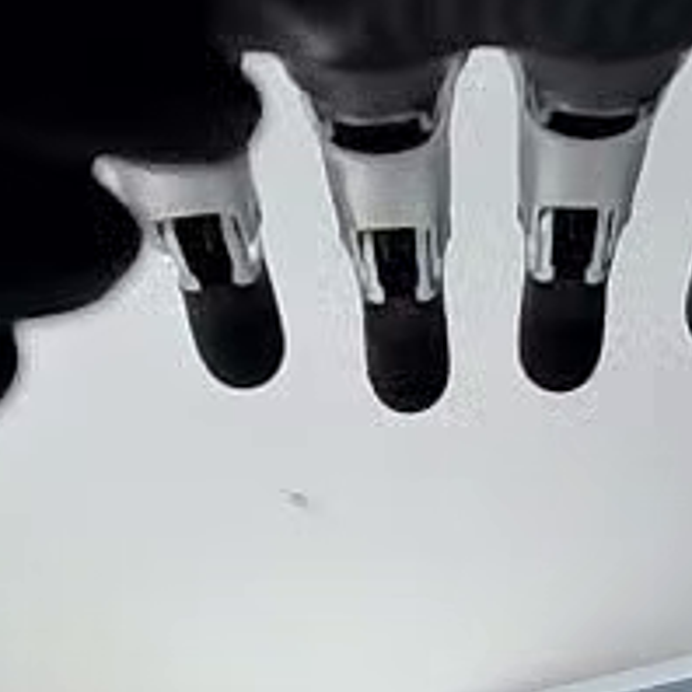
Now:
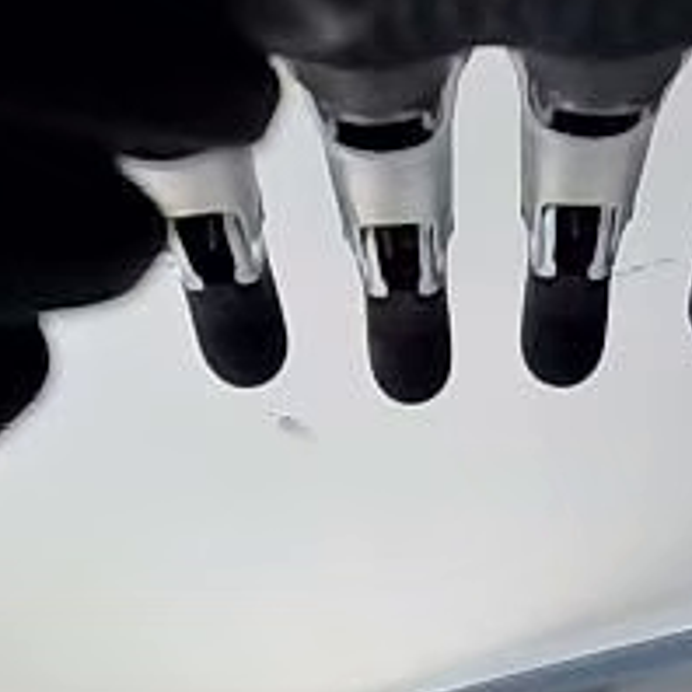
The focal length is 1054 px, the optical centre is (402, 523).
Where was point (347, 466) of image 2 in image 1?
[339, 539]
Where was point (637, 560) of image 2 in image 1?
[592, 625]
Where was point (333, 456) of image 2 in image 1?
[327, 530]
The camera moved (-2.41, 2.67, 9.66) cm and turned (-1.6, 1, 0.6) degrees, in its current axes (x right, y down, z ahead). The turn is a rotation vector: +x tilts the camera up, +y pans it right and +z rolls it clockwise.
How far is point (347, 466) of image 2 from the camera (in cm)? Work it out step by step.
In image 1: (339, 539)
Lens distortion: small
Without the rotation = (339, 539) rotated by (1.6, -1, -0.6) degrees = (321, 510)
Shift in y = 510 - 466 = 44 px
Pixels from centre = 510 - 523 = -13 px
Depth = (focal length * move down - pixels from centre * move ahead) / shift = (1054 * 2.67 - (-13) * 9.66) / 44 = (2814.18 - (-125.58)) / 44 = 2939.76 / 44 = 66.8 cm
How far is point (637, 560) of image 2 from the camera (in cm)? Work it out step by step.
In image 1: (592, 625)
Lens distortion: small
Without the rotation = (592, 625) rotated by (1.6, -1, -0.6) degrees = (574, 593)
Shift in x = 574 - 637 = -63 px
Pixels from centre = 574 - 402 = 172 px
Depth = (focal length * move right - pixels from centre * move ahead) / shift = (1054 * (-2.41) - 172 * 9.66) / (-63) = (-2540.14 - 1661.52) / (-63) = -4201.66 / (-63) = 66.7 cm
